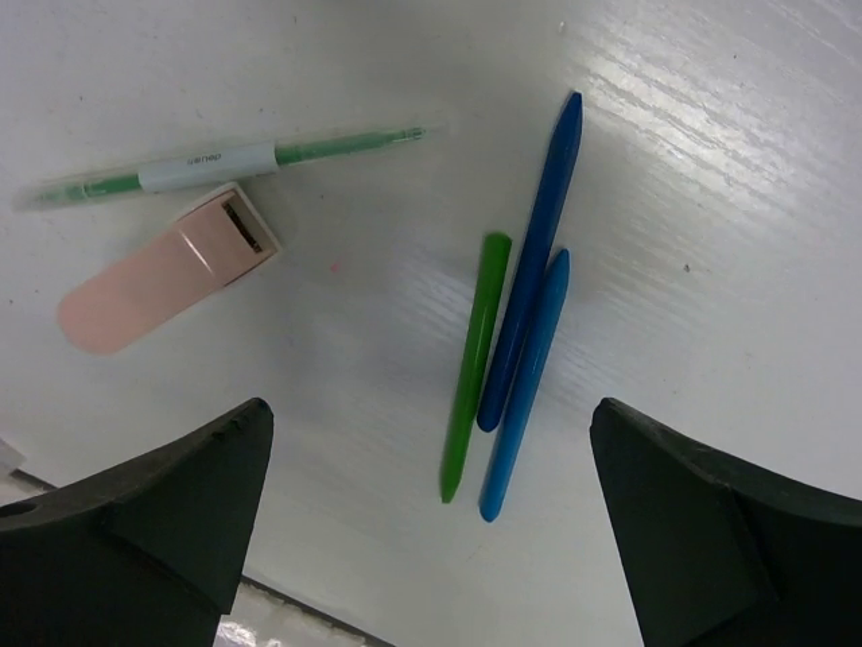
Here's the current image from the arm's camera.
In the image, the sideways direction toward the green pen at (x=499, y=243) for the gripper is right.
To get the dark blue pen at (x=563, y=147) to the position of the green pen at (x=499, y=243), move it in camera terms 1.7 cm left, 2.5 cm down and 1.7 cm forward.
